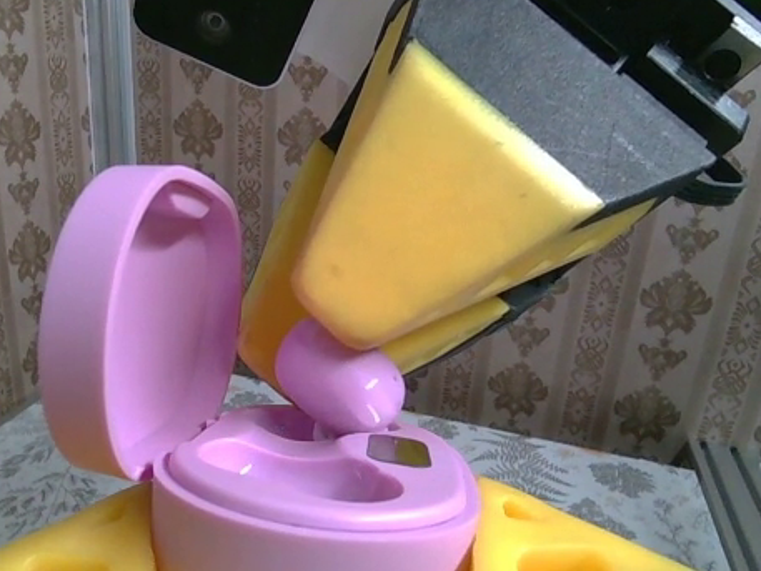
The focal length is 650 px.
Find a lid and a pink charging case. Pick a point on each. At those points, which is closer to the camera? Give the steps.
Lid: pixel (145, 277), depth ≈ 9.2 cm
Pink charging case: pixel (312, 548), depth ≈ 6.0 cm
Depths: 6.0 < 9.2
Closer: pink charging case
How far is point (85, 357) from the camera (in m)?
0.064
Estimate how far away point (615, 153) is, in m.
0.093
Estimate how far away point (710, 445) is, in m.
0.706
